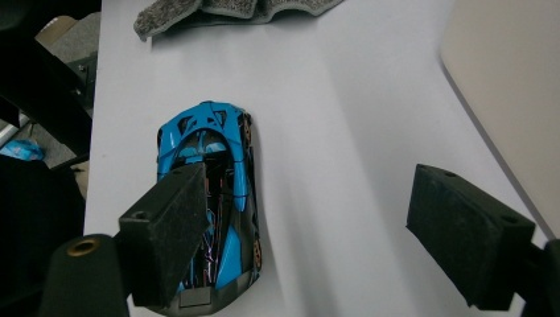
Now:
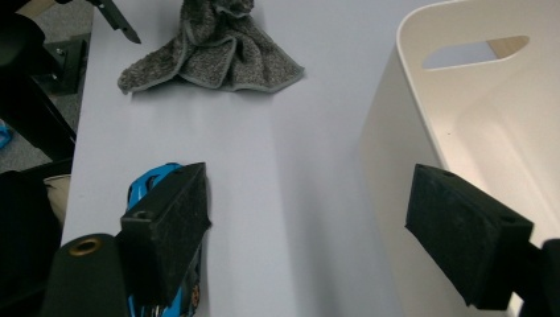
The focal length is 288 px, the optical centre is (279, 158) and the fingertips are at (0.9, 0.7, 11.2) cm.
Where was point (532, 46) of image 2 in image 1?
out of view
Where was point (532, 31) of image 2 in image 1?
out of view
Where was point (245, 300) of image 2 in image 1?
[323, 256]
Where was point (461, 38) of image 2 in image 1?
out of view
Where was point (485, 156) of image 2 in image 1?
out of view
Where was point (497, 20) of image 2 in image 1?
out of view
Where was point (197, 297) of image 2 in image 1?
[259, 256]
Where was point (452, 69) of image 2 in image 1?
out of view
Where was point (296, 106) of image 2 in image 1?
[348, 27]
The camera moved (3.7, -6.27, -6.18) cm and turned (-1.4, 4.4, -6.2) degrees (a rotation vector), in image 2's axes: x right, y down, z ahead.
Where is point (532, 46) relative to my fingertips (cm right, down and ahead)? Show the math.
In image 1: out of view, so can't triangulate
Depth ≈ 22.8 cm
Right of the camera ≈ 20.2 cm
Down from the camera ≈ -8.9 cm
Offset = (right, down, depth) - fingertips = (20.2, -8.9, 22.8) - (0.9, 0.7, 11.2) = (19.3, -9.6, 11.6) cm
Between the fingers? no
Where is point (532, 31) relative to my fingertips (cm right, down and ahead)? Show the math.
In image 1: out of view, so can't triangulate
Depth ≈ 21.0 cm
Right of the camera ≈ 18.6 cm
Down from the camera ≈ -9.4 cm
Offset = (right, down, depth) - fingertips = (18.6, -9.4, 21.0) - (0.9, 0.7, 11.2) = (17.7, -10.1, 9.8) cm
Between the fingers? no
